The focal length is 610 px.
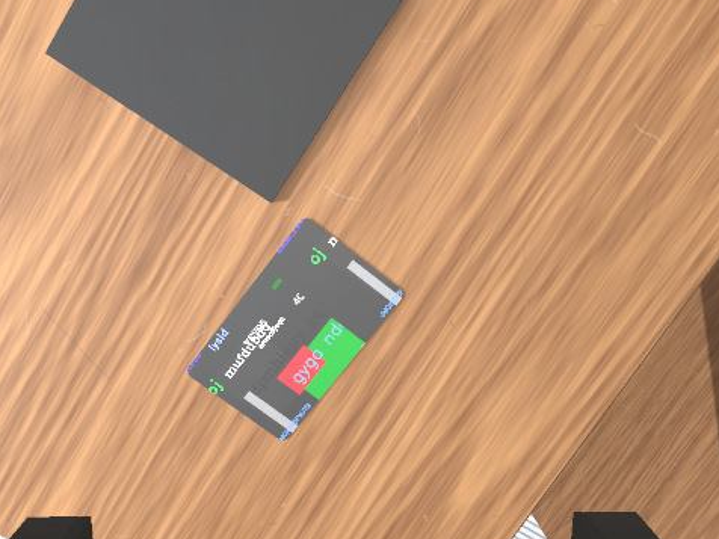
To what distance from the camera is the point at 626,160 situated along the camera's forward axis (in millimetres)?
255

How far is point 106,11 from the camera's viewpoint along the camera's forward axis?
0.759 feet

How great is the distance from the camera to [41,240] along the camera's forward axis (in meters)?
0.248

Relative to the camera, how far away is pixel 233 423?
265 millimetres

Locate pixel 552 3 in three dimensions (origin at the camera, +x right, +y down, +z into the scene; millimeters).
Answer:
(75, -104, 244)

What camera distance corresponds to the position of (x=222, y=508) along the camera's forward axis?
0.271m

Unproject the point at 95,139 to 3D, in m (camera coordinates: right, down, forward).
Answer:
(-0.106, -0.052, 0.243)

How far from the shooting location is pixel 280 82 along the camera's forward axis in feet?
0.784

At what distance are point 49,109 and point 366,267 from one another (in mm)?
142

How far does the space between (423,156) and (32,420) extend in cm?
20.4

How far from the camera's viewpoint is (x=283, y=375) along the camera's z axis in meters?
0.261

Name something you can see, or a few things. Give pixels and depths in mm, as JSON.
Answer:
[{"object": "card", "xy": [295, 329], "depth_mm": 259}, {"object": "tile", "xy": [231, 35], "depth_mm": 235}]

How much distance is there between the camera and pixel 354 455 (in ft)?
0.886

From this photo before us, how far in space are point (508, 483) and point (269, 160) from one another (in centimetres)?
17.8
